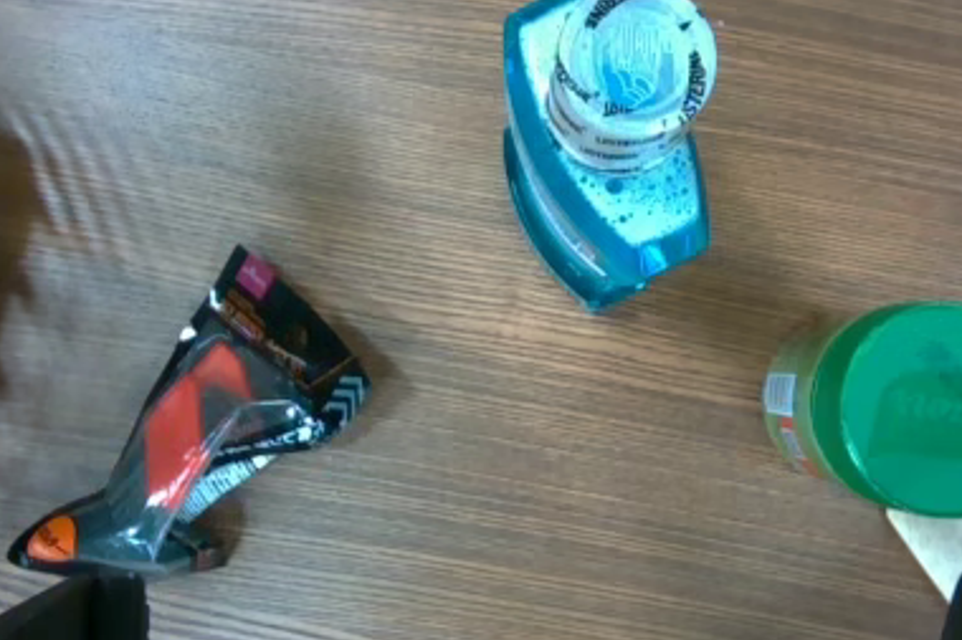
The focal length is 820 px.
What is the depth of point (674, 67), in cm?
15.5
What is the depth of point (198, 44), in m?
0.33
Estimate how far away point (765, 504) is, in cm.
32.6
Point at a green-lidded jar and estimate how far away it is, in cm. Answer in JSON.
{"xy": [907, 390], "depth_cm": 24.4}
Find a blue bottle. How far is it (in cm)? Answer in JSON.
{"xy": [611, 49], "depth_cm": 15.6}
